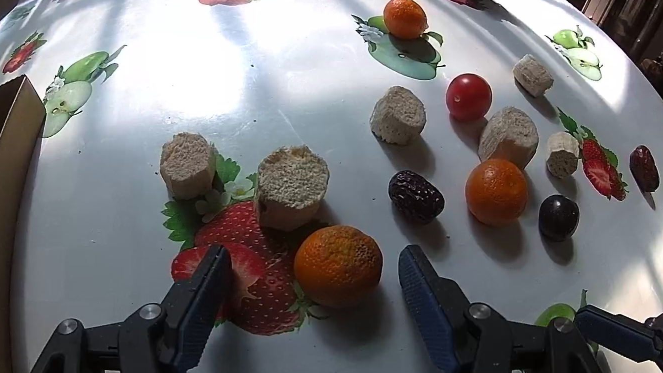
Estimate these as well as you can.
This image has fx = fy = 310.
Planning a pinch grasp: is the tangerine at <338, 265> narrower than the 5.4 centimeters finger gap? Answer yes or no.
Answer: yes
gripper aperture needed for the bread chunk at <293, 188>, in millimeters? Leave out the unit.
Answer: 27
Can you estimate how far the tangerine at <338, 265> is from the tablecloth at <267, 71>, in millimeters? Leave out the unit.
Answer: 134
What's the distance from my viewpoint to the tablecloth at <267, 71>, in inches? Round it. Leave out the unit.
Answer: 7
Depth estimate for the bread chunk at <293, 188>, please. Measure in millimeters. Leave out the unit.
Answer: 118
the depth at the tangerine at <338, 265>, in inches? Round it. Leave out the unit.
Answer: 4
